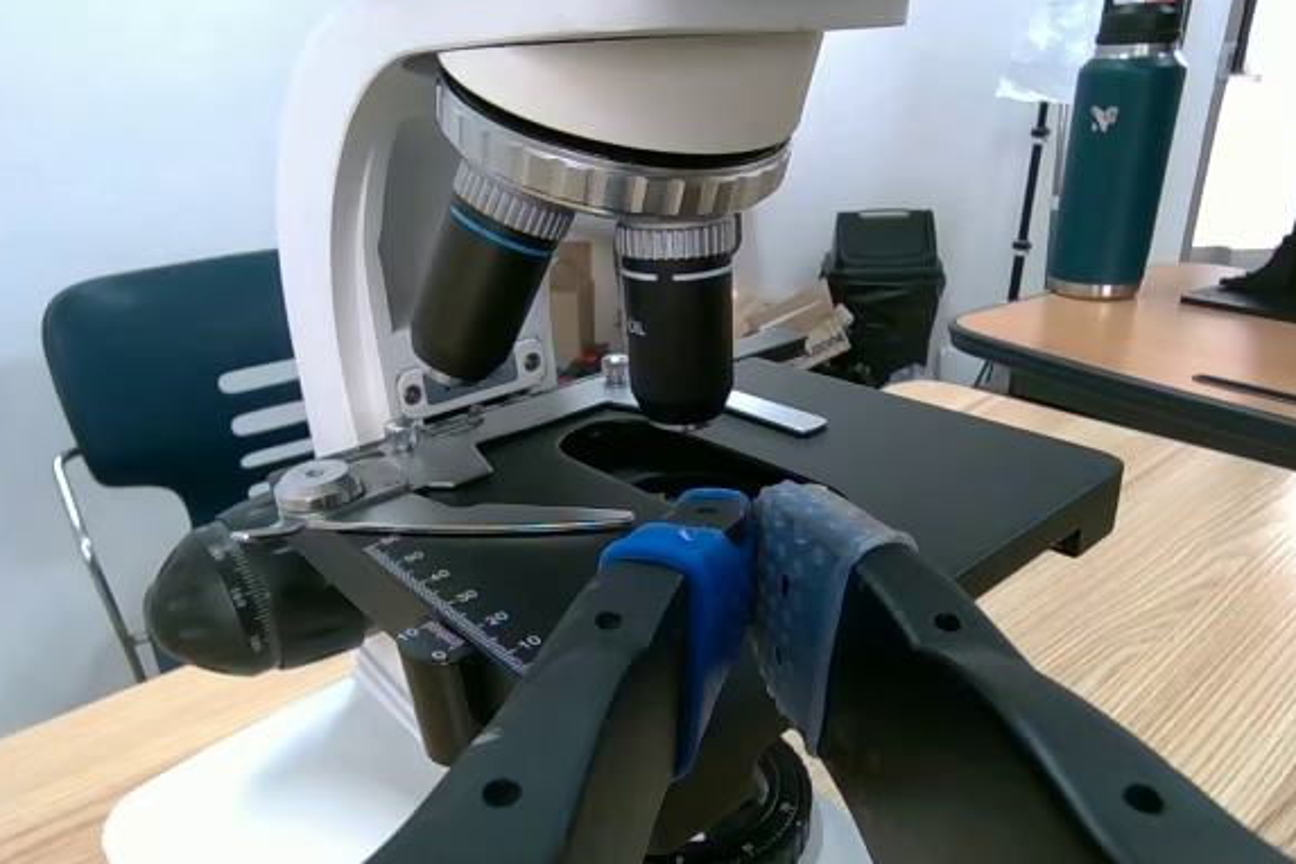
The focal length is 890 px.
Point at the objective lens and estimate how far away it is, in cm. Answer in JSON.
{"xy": [679, 317], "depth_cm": 17.1}
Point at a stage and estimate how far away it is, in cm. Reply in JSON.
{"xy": [962, 487], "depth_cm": 18.2}
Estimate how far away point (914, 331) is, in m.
2.25
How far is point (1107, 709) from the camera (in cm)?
38.6
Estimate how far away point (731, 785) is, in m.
0.13
